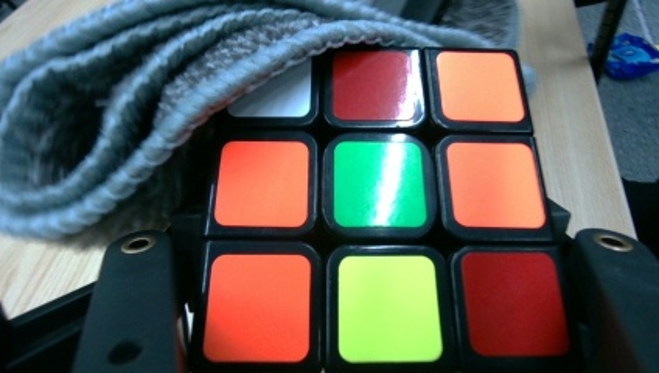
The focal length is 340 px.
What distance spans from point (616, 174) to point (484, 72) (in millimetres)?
176

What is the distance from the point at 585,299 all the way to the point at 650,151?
1.25 m

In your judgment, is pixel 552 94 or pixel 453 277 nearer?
pixel 453 277

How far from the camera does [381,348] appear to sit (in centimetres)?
6.6

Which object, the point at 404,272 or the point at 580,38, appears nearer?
the point at 404,272

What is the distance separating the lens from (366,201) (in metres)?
0.07

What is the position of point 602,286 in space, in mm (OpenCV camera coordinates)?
(47, 17, 58)

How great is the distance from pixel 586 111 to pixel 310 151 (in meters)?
0.24

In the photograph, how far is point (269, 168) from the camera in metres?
0.08

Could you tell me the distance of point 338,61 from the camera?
0.262ft

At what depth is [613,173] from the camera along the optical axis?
200 mm

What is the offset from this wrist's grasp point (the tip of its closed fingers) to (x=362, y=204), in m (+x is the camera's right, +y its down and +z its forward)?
(-0.003, 0.002, -0.037)

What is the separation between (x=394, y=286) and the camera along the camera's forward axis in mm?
70

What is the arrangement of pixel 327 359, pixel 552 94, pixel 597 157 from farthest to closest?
pixel 552 94
pixel 597 157
pixel 327 359

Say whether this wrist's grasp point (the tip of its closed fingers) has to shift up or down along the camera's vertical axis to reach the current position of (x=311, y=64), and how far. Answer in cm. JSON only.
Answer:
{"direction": "up", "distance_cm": 3.1}

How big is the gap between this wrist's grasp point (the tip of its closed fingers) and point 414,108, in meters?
0.04

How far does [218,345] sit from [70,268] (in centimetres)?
19.9

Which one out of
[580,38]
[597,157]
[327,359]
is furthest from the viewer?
[580,38]

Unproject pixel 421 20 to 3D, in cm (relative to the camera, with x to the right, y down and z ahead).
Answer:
(2.5, -4.4, 9.0)

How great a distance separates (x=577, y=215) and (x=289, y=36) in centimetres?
19.0

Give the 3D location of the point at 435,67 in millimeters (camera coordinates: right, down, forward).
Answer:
(26, -29, 83)

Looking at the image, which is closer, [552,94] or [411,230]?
[411,230]

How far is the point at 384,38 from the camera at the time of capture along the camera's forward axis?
0.08 m

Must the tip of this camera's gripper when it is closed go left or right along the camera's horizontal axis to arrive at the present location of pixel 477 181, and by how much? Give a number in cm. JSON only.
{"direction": "right", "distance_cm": 2.4}

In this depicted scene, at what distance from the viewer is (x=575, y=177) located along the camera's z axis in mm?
201

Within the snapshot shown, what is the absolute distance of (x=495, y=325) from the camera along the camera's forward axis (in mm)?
67
